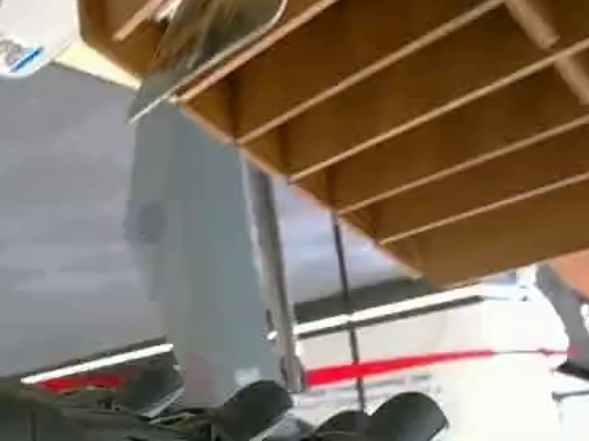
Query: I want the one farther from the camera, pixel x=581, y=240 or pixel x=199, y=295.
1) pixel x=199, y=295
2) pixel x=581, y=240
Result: 1
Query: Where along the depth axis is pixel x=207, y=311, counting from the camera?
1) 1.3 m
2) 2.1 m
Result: 1
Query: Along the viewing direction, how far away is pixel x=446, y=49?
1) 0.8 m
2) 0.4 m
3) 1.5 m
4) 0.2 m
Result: 4
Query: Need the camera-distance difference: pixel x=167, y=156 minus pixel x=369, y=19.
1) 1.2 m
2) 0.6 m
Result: 1
